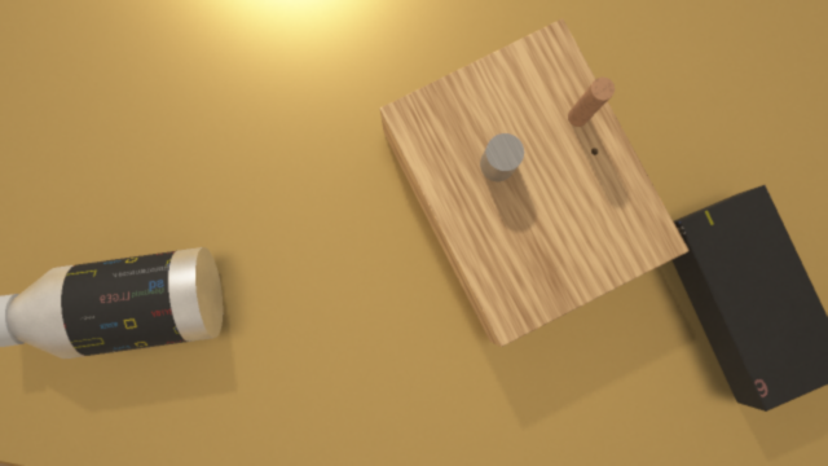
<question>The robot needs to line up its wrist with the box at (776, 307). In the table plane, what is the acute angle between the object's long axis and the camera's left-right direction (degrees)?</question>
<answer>67</answer>
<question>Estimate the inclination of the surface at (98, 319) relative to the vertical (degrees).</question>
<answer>74</answer>
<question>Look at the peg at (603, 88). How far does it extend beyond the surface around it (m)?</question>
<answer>0.054</answer>
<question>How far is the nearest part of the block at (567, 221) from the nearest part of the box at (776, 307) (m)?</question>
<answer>0.010</answer>
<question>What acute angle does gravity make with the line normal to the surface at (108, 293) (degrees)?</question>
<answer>13</answer>
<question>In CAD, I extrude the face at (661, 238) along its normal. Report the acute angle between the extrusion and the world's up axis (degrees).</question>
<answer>0</answer>
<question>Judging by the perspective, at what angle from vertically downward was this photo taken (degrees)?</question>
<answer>6</answer>
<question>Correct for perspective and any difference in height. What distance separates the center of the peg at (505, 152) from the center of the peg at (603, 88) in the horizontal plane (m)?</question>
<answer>0.053</answer>
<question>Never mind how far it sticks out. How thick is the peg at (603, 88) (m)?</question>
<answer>0.012</answer>
